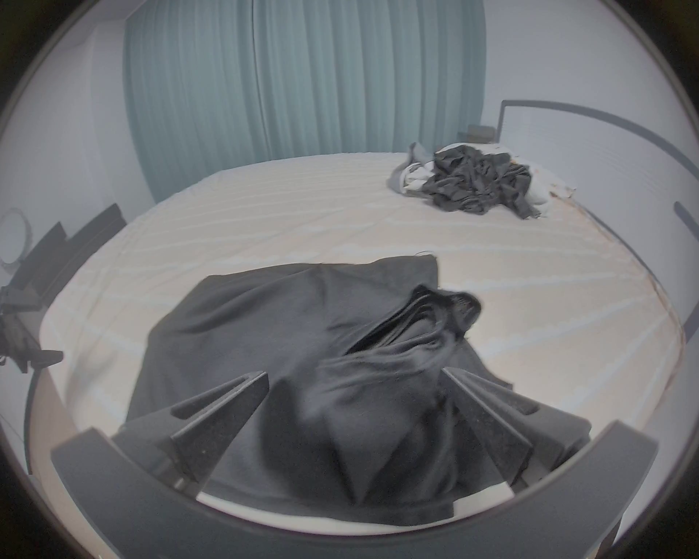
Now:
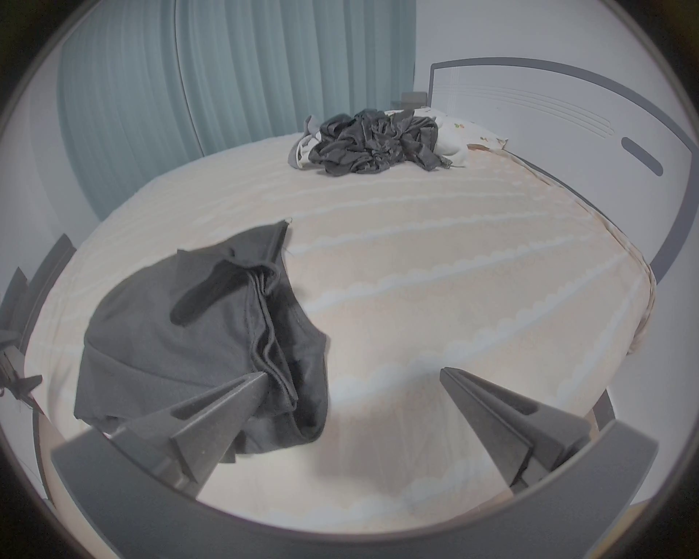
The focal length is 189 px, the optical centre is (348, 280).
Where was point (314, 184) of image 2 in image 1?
[430, 216]
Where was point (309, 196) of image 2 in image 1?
[432, 229]
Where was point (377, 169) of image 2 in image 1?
[481, 210]
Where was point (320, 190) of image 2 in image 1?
[440, 224]
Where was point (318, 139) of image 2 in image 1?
[428, 169]
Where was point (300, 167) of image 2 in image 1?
[404, 193]
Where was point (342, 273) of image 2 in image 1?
[499, 320]
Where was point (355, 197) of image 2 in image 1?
[477, 239]
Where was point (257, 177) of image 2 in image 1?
[358, 193]
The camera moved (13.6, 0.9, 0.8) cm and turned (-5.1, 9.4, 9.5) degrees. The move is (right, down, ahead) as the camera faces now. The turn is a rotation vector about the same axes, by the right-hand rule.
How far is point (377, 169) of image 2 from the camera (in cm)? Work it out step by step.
Match in image 1: (481, 210)
Lens distortion: too large to triangulate
Estimated depth ~ 34.9 cm
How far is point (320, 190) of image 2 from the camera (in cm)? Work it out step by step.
Match in image 1: (440, 224)
Lens distortion: too large to triangulate
Estimated depth ~ 30.2 cm
